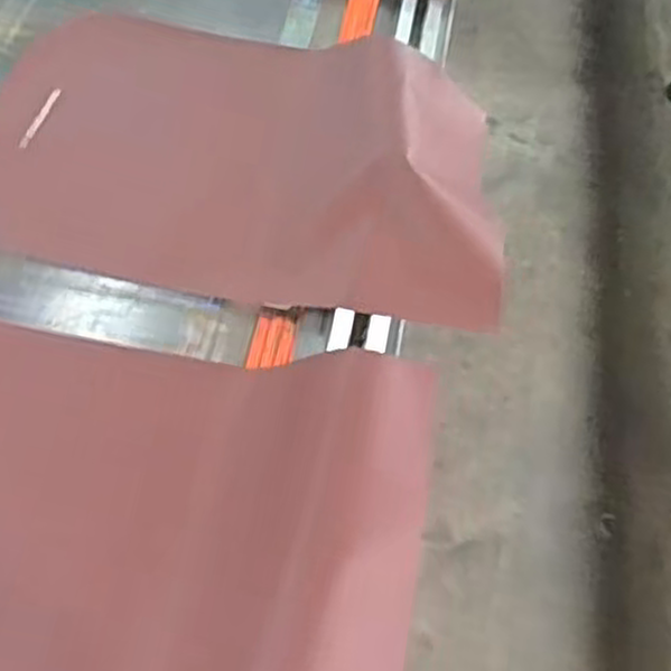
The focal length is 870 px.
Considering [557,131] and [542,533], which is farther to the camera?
[557,131]

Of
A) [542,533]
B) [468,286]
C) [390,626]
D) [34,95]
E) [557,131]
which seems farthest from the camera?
[557,131]

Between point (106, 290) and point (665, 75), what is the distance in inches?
68.70

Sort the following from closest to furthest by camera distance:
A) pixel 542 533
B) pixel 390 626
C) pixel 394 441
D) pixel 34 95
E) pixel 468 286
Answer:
pixel 390 626
pixel 394 441
pixel 468 286
pixel 34 95
pixel 542 533

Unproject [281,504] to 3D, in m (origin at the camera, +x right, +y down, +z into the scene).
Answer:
(-0.044, 0.136, 0.721)

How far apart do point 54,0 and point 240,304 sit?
0.52 metres

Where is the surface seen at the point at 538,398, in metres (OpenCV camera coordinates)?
(0.373, 0.112, 1.633)

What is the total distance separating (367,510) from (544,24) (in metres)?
2.00

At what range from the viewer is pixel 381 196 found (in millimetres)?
878

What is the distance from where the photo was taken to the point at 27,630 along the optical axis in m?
0.69

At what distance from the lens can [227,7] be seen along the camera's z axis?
1082mm

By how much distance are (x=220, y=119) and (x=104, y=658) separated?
572mm

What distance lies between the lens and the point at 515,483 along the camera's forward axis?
1568 millimetres

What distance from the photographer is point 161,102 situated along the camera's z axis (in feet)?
3.21

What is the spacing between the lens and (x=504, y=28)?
228.4cm

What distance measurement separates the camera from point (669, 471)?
1555 millimetres

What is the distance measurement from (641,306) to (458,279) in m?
1.13

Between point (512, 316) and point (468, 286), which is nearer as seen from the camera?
point (468, 286)

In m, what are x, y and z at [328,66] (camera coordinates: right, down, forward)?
(-0.008, -0.311, 0.981)

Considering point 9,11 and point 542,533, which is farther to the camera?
point 542,533

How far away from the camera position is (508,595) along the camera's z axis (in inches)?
57.10

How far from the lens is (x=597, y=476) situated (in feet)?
5.23

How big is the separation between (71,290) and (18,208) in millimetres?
125
